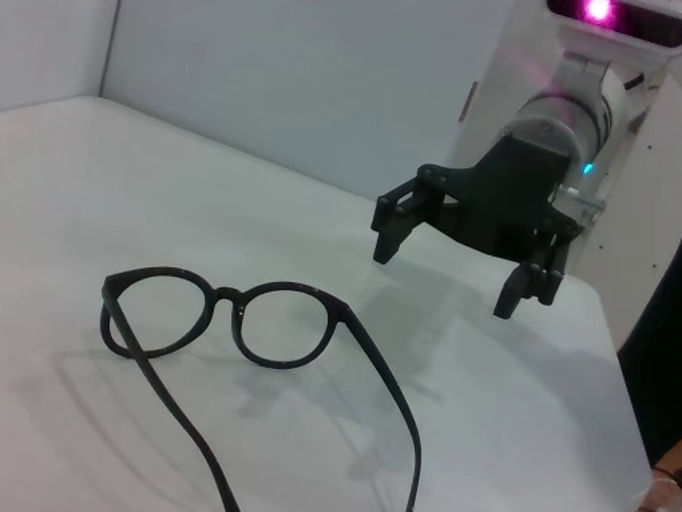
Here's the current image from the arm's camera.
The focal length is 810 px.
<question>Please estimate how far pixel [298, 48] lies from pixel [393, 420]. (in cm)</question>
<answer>Measured point to point, pixel [298, 48] and pixel [393, 420] are 50.0 centimetres apart.</answer>
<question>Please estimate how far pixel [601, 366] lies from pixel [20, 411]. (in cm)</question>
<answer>Measured point to point, pixel [601, 366] and pixel [20, 411] are 45.3 centimetres apart.</answer>
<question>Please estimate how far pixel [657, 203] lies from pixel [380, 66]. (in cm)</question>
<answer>Measured point to point, pixel [657, 203] and pixel [380, 66] are 124.9 centimetres apart.</answer>
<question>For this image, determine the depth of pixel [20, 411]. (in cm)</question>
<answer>Measured from the camera, pixel [20, 411] is 36.4 centimetres away.</answer>
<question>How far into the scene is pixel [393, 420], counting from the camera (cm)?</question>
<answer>The camera sees pixel [393, 420] at a depth of 46.6 centimetres.</answer>
